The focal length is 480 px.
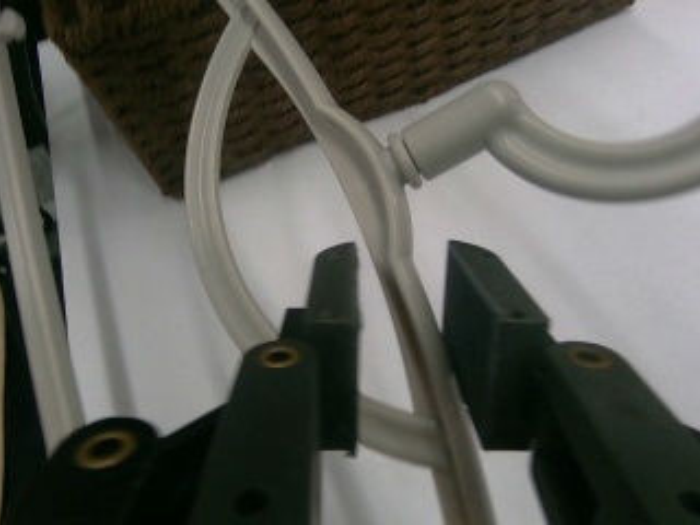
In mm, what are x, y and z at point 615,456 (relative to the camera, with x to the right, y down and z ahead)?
(30, 22, 52)

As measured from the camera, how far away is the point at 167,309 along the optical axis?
0.276 metres

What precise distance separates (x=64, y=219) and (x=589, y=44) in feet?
1.287

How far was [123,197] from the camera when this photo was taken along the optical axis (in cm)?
33.1

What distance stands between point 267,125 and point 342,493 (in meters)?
0.217

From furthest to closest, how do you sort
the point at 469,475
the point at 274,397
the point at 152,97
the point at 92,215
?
the point at 92,215
the point at 152,97
the point at 469,475
the point at 274,397

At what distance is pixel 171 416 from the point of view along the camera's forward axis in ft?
0.790

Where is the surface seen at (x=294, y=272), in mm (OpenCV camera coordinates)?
(-32, 6, 276)

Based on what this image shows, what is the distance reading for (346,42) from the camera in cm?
28.2

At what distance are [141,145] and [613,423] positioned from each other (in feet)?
0.944

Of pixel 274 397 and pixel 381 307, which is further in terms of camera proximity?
pixel 381 307

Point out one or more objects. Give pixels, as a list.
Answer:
- hanger (383, 235)

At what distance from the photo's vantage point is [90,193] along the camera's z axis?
338 mm

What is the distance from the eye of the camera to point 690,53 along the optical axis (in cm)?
32.1

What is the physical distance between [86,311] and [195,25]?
0.573 feet

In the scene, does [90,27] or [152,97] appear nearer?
[90,27]

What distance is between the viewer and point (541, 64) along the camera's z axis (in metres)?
0.337

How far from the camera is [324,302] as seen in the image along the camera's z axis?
3.38 inches
